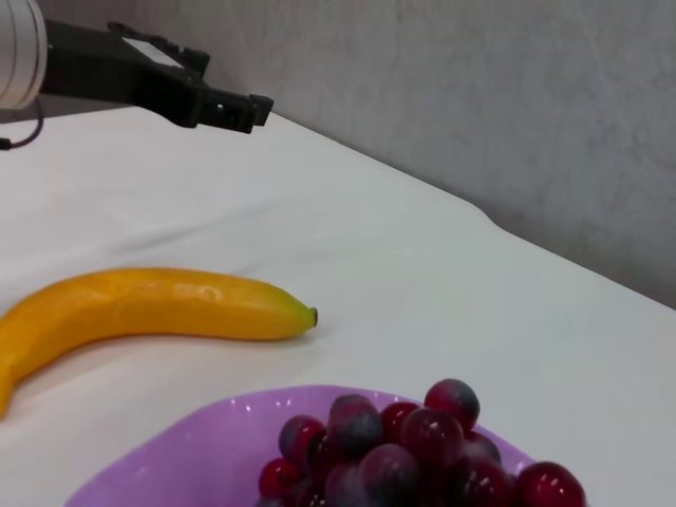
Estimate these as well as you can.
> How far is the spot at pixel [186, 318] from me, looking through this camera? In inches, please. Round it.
15 inches.
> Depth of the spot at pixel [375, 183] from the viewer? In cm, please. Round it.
66 centimeters.
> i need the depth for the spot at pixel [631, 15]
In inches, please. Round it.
20 inches.
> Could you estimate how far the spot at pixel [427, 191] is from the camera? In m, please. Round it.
0.66 meters.
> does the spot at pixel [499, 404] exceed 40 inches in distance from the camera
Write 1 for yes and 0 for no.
0
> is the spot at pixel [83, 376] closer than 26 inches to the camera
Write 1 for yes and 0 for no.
1
